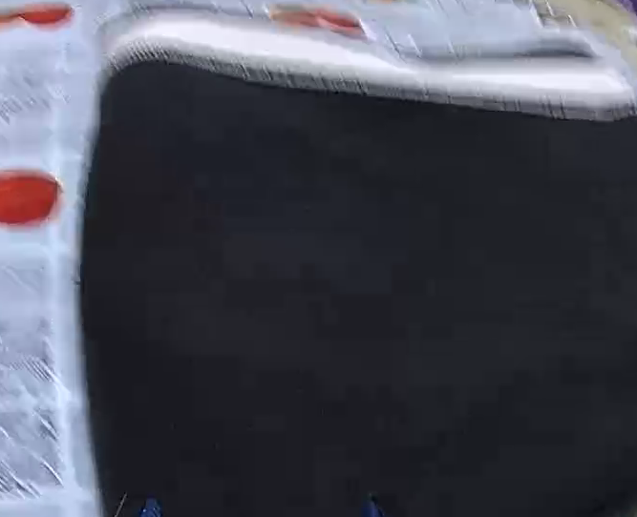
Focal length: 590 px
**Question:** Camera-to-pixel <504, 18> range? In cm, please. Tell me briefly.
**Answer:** Estimated at 65.3 centimeters.

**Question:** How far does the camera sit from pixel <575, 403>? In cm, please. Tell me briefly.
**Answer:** I'd say 18.8 centimeters.

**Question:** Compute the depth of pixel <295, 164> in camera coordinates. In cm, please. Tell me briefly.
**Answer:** Estimated at 23.0 centimeters.

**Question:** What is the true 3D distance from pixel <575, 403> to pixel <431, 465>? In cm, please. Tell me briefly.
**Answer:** About 6.5 centimeters.

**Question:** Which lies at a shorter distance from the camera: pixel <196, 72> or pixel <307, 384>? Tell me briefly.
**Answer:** It's pixel <307, 384>.

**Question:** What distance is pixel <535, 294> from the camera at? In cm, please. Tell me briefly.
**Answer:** 21.6 centimeters or so.

